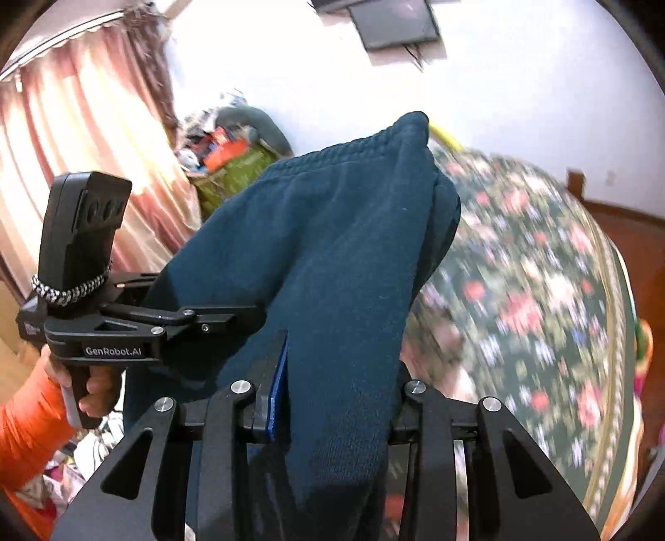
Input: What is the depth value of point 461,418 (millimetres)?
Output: 62 millimetres, roughly.
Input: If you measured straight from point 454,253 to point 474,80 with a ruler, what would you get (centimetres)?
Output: Estimated: 120.2 centimetres.
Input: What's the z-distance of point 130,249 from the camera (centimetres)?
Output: Estimated at 124.4 centimetres.
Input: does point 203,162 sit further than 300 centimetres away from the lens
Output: no
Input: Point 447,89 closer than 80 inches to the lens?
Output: yes
